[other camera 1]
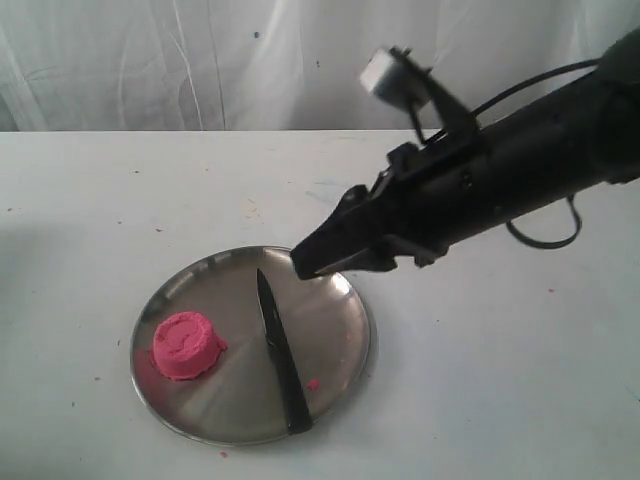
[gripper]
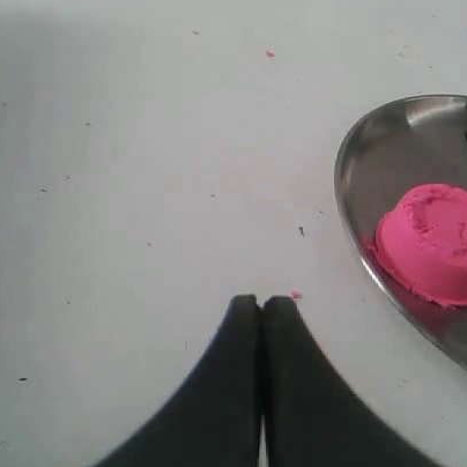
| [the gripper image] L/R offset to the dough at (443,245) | right: 0.10 m |
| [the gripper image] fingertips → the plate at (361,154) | 0.28 m |
